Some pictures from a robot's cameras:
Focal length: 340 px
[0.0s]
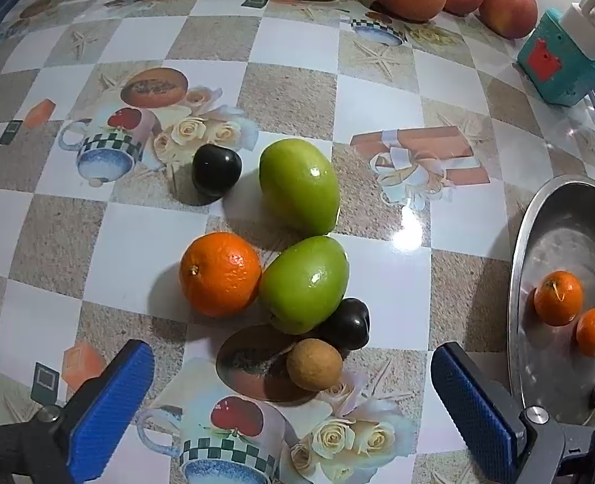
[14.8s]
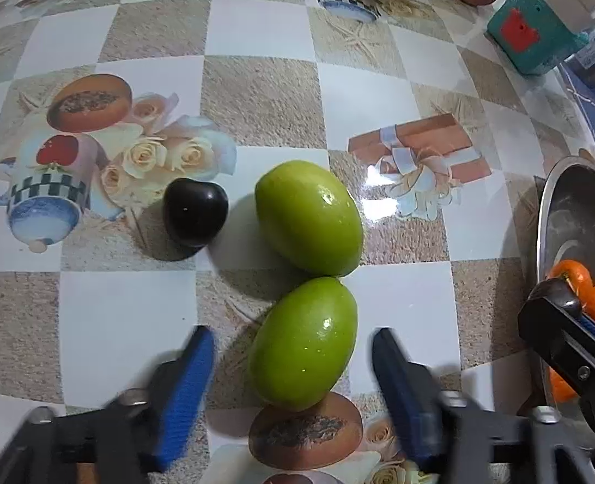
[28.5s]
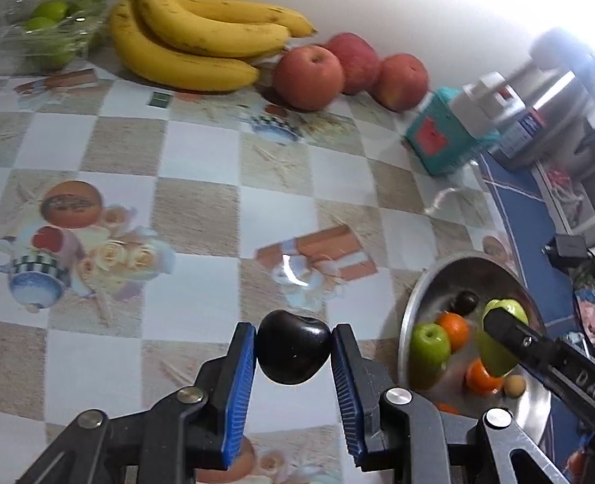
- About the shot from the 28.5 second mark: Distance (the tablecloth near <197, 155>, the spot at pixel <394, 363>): 9.4 inches
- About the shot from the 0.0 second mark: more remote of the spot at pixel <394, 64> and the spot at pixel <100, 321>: the spot at pixel <394, 64>
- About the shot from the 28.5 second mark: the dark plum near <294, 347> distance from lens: 4.4 inches
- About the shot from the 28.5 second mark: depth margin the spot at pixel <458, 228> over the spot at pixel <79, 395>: 7.7 inches
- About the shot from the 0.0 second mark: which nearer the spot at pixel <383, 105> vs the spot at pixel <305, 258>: the spot at pixel <305, 258>
